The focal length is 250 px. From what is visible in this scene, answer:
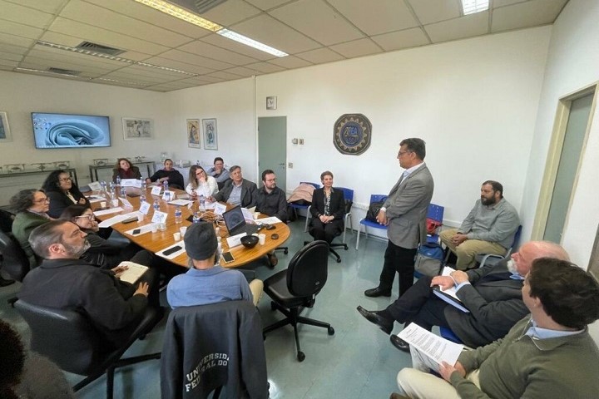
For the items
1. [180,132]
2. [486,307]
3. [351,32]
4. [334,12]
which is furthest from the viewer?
[180,132]

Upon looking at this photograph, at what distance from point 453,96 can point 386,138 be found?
0.98 meters

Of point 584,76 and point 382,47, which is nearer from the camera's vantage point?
point 584,76

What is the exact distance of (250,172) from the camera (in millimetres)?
5945

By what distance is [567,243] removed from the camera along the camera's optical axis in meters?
1.48

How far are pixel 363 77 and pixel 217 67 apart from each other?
8.81ft

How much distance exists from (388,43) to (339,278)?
3.08m

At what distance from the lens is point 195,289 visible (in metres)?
1.27

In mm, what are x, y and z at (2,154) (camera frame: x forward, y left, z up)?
(5246, 6172, 941)

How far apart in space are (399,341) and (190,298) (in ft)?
5.42

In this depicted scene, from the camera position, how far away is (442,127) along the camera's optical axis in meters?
3.41

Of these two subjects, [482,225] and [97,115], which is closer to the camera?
[482,225]

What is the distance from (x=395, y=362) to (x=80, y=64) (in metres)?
6.45

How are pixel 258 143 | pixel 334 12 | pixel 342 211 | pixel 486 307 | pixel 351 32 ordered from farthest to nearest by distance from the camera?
pixel 258 143 > pixel 342 211 > pixel 351 32 > pixel 334 12 > pixel 486 307

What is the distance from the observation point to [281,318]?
2.35 metres

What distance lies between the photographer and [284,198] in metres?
3.64

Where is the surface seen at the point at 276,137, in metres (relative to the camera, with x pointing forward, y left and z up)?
(5.24, 0.47, 1.29)

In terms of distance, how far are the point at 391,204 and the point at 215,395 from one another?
1956mm

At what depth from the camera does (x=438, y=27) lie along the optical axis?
2.79 metres

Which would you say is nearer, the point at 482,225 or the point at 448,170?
the point at 482,225

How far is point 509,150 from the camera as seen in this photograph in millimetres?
3012

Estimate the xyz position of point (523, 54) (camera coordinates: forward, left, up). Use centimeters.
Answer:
(279, -247, 160)

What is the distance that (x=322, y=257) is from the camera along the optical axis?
188 centimetres
